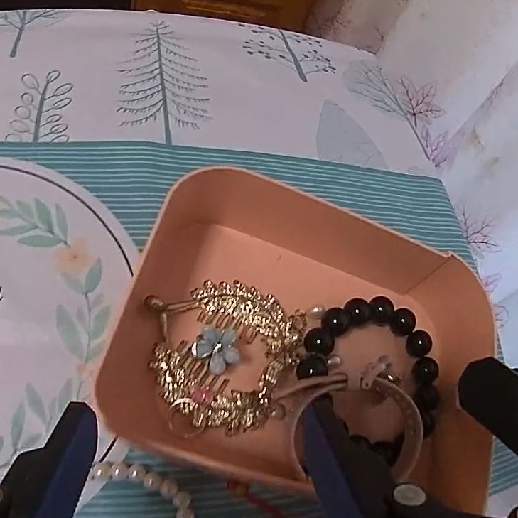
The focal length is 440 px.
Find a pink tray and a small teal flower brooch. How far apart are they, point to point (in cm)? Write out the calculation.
Pink tray: at (226, 224), depth ≈ 23.4 cm
Small teal flower brooch: at (214, 346), depth ≈ 18.9 cm
Gap in the image plane ≈ 6.1 cm
Depth gap = 23.4 − 18.9 = 4.5 cm
Distance = √(gap in the image plane² + depth gap²) = √(6.1² + 4.5²) = 7.6 cm
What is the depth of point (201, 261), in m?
0.22
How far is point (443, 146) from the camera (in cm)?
47.0
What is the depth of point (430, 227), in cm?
27.8
